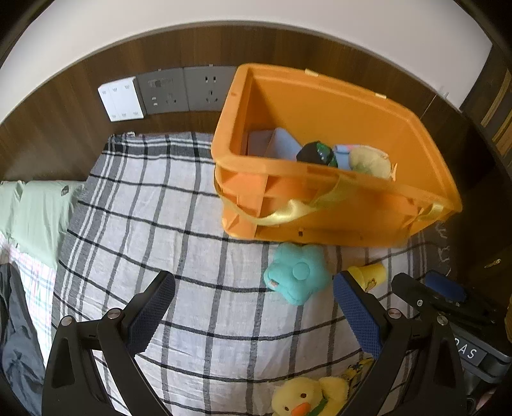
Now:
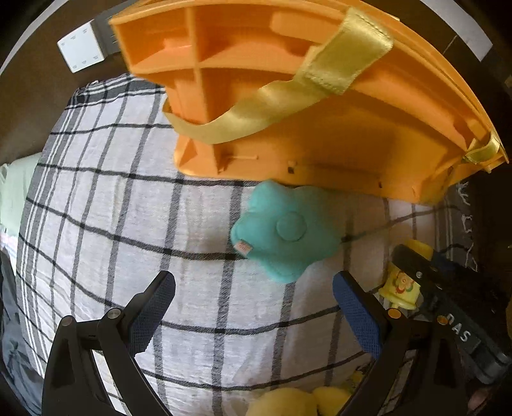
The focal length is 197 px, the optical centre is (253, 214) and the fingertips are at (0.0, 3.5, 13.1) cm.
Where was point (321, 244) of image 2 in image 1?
[320, 281]
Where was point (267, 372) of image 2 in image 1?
[285, 367]
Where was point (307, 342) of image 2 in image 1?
[312, 345]
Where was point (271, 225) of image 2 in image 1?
[289, 271]
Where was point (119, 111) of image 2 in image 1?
[165, 173]
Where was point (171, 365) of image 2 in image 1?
[217, 366]
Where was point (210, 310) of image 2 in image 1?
[248, 324]
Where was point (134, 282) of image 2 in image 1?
[193, 308]
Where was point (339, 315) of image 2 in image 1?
[333, 326]
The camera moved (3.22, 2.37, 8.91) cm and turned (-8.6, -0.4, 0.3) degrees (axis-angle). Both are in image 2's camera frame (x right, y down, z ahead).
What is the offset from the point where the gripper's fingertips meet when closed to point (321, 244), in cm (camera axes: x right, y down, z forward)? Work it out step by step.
Match in image 1: (320, 281)
Lens distortion: small
With the camera's turn undone = (320, 281) rotated by (8.6, 0.4, -0.3) degrees = (319, 249)
Parallax in y = 249 − 244 = 5 px, too small to triangulate
Depth ≈ 13.9 cm
Right of the camera ≈ 5.0 cm
Down from the camera ≈ 2.2 cm
From the fingertips = (right, down, depth) − fingertips = (5.0, 2.2, 13.9) − (0.0, 3.5, 13.1) = (5.0, -1.3, 0.8) cm
Between the fingers? no
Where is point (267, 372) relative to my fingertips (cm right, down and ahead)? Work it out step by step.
Match in image 1: (285, 367)
Lens distortion: too large to triangulate
Depth ≈ 13.8 cm
Right of the camera ≈ 1.2 cm
Down from the camera ≈ 14.5 cm
From the fingertips = (right, down, depth) − fingertips = (1.2, 14.5, 13.8) − (0.0, 3.5, 13.1) = (1.2, 11.0, 0.7) cm
Between the fingers? no
